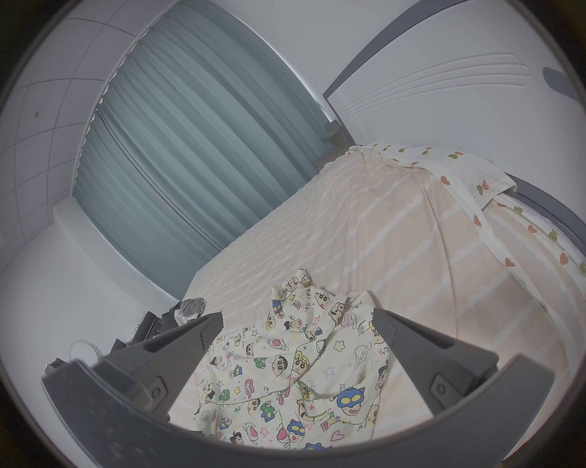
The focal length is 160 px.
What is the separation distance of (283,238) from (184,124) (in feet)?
4.700

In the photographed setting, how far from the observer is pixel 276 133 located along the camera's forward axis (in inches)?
50.13

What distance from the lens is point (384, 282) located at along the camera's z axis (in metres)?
0.273

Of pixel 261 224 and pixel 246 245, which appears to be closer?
pixel 246 245

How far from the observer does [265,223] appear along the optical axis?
115.2cm

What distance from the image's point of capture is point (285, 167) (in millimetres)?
1407

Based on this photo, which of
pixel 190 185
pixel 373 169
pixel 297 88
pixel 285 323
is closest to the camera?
pixel 285 323

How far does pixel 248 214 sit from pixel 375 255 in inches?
58.22

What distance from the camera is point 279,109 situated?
1.175 meters

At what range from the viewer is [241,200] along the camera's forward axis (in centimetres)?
153.6

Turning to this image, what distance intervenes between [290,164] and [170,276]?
7.696ft

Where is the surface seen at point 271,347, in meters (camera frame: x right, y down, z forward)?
(-0.054, 0.286, 0.348)

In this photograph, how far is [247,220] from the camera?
1.655 meters

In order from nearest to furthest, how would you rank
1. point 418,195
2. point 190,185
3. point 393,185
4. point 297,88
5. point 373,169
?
1. point 418,195
2. point 393,185
3. point 373,169
4. point 297,88
5. point 190,185

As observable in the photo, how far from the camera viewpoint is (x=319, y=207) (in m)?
0.650

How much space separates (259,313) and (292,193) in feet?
4.079

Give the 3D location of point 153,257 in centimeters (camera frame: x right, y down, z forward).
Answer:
(-202.7, 34.4, 183.8)

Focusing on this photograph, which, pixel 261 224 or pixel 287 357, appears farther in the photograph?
pixel 261 224

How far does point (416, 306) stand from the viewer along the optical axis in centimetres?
21.3

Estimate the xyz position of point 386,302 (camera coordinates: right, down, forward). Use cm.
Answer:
(17.2, 12.6, 25.3)

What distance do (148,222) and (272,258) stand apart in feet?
6.327

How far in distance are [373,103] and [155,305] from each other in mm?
3359
